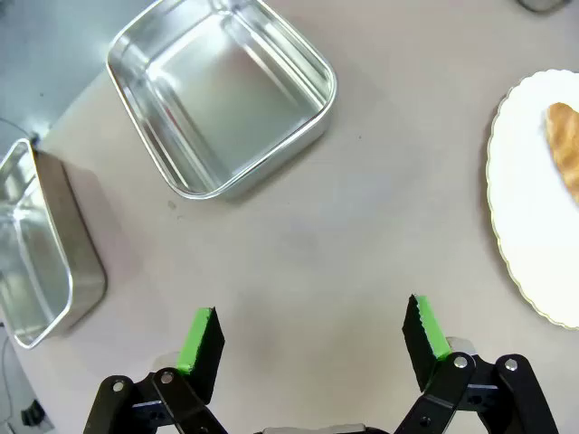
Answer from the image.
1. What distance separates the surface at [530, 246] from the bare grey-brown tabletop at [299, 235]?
0.177 m
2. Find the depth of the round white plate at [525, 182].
0.203 m
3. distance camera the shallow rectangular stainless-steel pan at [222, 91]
0.259 m
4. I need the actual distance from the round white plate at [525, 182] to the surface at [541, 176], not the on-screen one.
0.019 m
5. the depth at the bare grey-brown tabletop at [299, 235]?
0.239 m
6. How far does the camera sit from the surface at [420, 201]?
0.226 m
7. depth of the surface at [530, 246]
0.198 m
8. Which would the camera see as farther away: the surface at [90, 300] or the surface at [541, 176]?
the surface at [90, 300]
